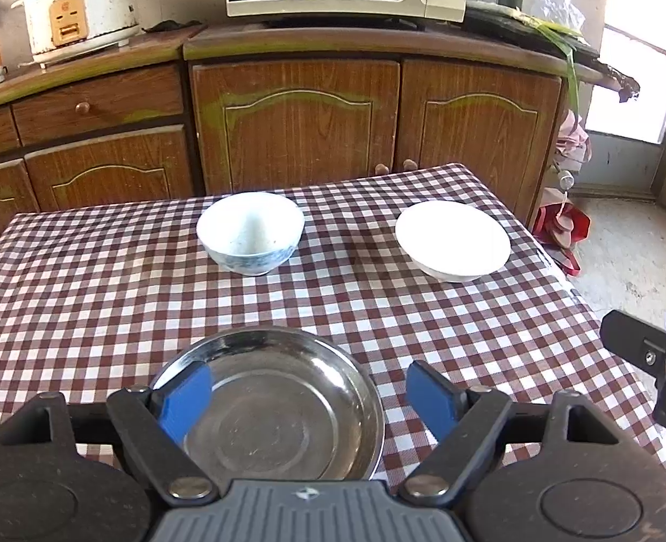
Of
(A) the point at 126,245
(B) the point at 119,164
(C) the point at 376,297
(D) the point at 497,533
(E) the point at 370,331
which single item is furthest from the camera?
(B) the point at 119,164

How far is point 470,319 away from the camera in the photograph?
0.446 meters

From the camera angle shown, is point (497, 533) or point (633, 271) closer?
point (497, 533)

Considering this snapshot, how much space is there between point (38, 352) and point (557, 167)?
1.051m

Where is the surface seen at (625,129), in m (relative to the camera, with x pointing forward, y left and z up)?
(1.497, -1.460, 0.694)

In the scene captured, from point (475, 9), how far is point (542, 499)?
1007mm

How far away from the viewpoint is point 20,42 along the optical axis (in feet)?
2.566

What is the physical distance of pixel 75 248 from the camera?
51.9 centimetres

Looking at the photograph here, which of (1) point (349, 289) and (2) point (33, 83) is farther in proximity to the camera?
(2) point (33, 83)

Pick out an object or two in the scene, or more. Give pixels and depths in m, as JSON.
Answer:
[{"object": "red-and-white checked table", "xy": [70, 297], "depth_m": 0.443}, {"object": "plain white bowl", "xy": [453, 240], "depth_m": 0.519}, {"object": "rice cooker", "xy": [81, 11], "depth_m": 0.550}, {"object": "blue-patterned white bowl", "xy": [250, 232], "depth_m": 0.519}, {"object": "shallow steel dish", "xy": [280, 410], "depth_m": 0.346}]

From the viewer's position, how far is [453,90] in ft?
2.210

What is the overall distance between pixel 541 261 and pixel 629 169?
172.1 cm

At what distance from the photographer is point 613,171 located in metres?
1.604

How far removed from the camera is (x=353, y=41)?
596 millimetres

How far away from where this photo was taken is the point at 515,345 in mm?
413

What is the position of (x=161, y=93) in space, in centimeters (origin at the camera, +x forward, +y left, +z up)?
(61.2, 30.1, 31.6)

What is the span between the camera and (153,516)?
0.050 meters

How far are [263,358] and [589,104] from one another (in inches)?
60.38
